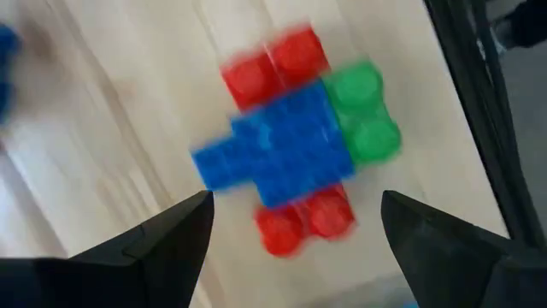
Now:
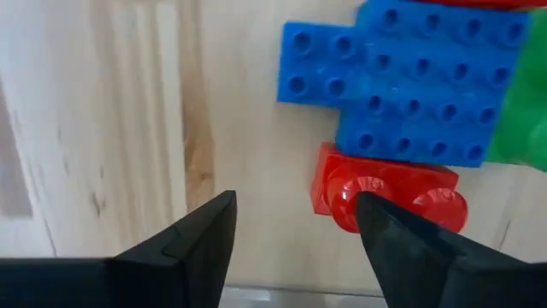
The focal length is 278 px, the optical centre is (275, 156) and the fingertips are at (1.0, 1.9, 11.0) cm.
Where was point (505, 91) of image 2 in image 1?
[333, 125]
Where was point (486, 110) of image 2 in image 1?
[332, 139]
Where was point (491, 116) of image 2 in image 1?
[336, 142]
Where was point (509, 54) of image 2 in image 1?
[320, 106]
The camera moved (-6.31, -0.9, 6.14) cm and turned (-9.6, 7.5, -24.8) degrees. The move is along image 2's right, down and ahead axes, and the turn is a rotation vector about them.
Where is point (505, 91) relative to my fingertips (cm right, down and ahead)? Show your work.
Match in image 1: (333, 125)
Lens distortion: small
With the camera's turn undone = (333, 125) rotated by (9.6, -7.5, 24.8) degrees = (315, 99)
Shift in x = 315 - 505 = -190 px
Pixels from centre = 315 - 275 = 40 px
Depth = (focal length × move right - pixels from centre × move ahead) / shift = (278 × (-6.31) - 40 × 6.14) / (-190) = (-1754.18 - 245.6) / (-190) = -1999.78 / (-190) = 10.5 cm
Right of the camera = (x - centre x) × depth / focal length = (505 - 275) × 10.5 / 278 = 8.7 cm
Down from the camera = (y - centre y) × depth / focal length = (91 - 156) × 10.5 / 278 = -2.5 cm
Offset = (right, down, depth) - fingertips = (8.7, -2.5, 10.5) - (1.0, 1.9, 11.0) = (7.7, -4.4, -0.5) cm
Between the fingers? no
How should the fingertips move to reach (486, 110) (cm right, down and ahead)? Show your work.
Match in image 1: (332, 139)
Lens distortion: small
With the camera's turn undone = (332, 139) rotated by (9.6, -7.5, 24.8) degrees = (308, 112)
Shift in x = 308 - 486 = -178 px
Pixels from centre = 308 - 275 = 33 px
Depth = (focal length × move right - pixels from centre × move ahead) / shift = (278 × (-6.31) - 33 × 6.14) / (-178) = (-1754.18 - 202.62) / (-178) = -1956.8 / (-178) = 11.0 cm
Right of the camera ≈ 8.5 cm
Down from the camera ≈ -1.8 cm
Offset = (right, down, depth) - fingertips = (8.5, -1.8, 11.0) - (1.0, 1.9, 11.0) = (7.5, -3.7, 0.0) cm
Between the fingers? no
